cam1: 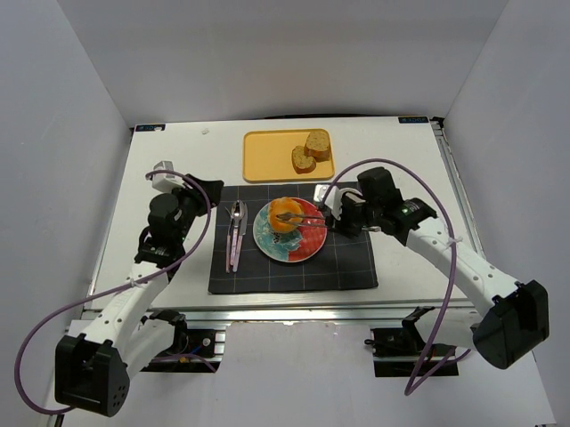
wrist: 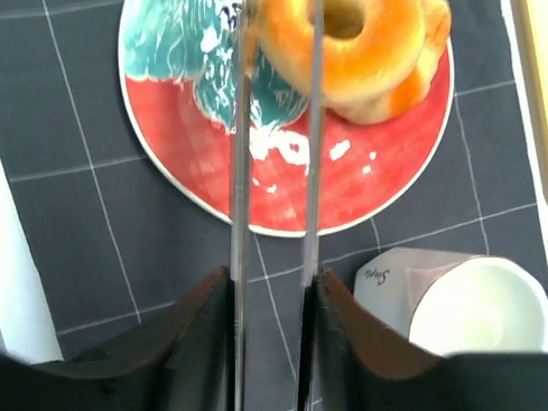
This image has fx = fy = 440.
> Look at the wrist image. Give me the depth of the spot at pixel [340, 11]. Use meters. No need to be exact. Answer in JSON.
{"estimate_m": 0.24}
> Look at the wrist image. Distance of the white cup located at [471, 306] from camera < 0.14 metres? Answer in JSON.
{"estimate": false}
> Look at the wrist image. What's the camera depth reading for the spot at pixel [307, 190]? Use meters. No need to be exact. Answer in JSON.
{"estimate_m": 0.29}
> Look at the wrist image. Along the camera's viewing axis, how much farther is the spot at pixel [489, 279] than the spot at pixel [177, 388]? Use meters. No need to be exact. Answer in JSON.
{"estimate_m": 0.14}
